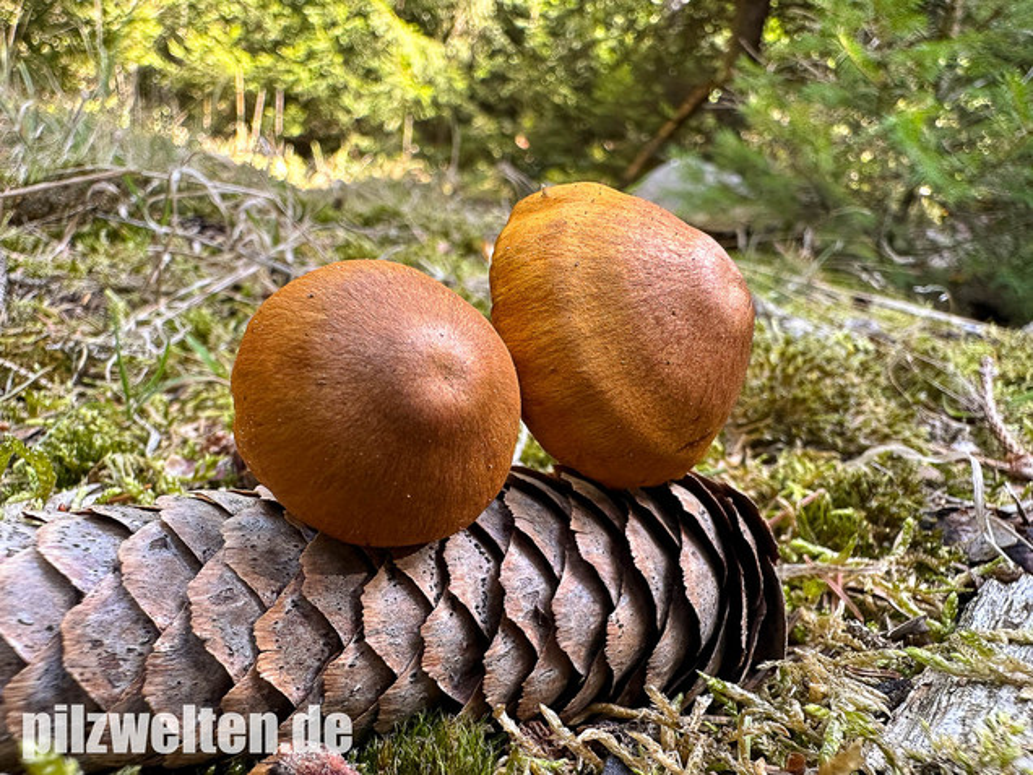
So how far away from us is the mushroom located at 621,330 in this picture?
about 4.6 inches
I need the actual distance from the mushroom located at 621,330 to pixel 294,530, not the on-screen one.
about 1.8 inches
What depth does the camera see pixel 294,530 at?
about 4.5 inches
